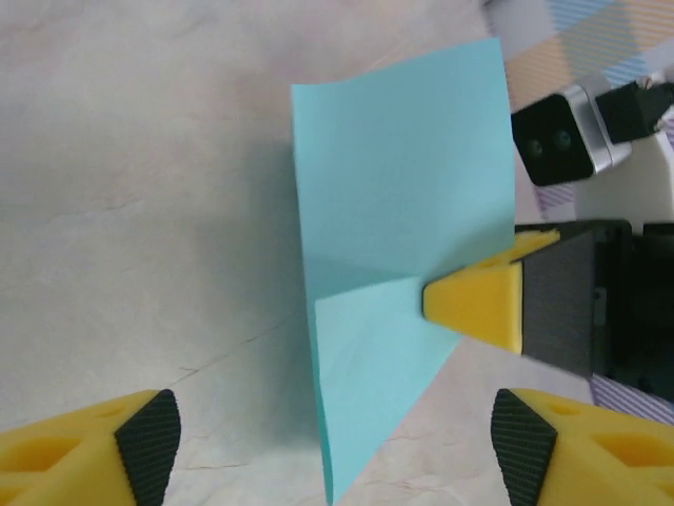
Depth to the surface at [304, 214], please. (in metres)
It's roughly 0.169 m from the lens.
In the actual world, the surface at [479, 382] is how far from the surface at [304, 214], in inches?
Around 10.8 in, point to point.
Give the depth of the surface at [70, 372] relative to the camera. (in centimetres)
Its depth is about 15.3 cm.
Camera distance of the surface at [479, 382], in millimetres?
365 mm, roughly.
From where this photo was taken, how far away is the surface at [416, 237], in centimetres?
Its depth is about 17.1 cm.
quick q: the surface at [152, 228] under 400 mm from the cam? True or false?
True
